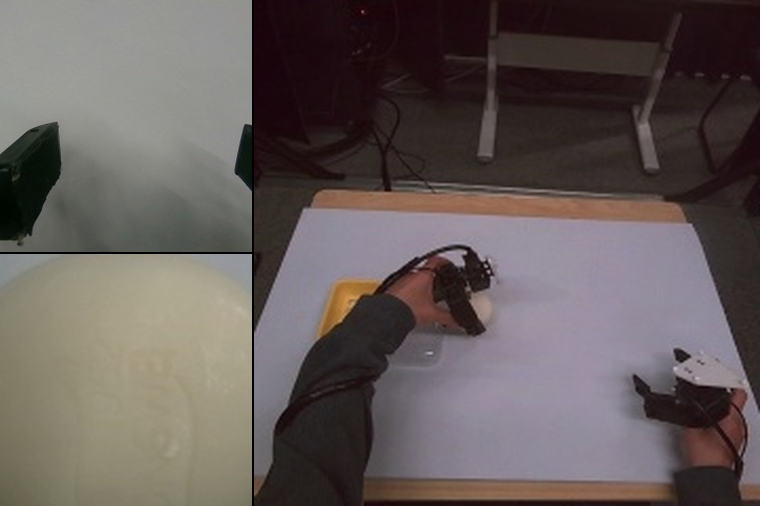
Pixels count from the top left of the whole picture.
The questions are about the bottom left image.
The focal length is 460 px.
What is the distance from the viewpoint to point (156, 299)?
2.79 inches

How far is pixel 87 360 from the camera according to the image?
6.7 centimetres

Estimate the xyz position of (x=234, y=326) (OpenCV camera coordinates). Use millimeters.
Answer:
(16, -8, 74)

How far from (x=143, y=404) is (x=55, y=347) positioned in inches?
0.61

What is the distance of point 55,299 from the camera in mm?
70

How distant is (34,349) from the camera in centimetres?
6.8

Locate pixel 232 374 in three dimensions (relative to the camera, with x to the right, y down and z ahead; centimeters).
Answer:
(1.6, -0.1, 7.2)

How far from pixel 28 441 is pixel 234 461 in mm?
31

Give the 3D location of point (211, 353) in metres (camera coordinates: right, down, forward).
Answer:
(0.012, -0.004, 0.071)

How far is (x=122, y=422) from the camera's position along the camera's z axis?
68 millimetres

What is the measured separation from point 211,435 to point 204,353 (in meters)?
0.012

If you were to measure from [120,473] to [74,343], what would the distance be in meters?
0.021

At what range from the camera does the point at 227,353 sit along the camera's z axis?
2.84 inches

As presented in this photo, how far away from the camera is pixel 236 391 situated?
72mm

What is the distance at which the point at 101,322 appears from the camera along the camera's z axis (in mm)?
68

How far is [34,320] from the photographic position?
69mm
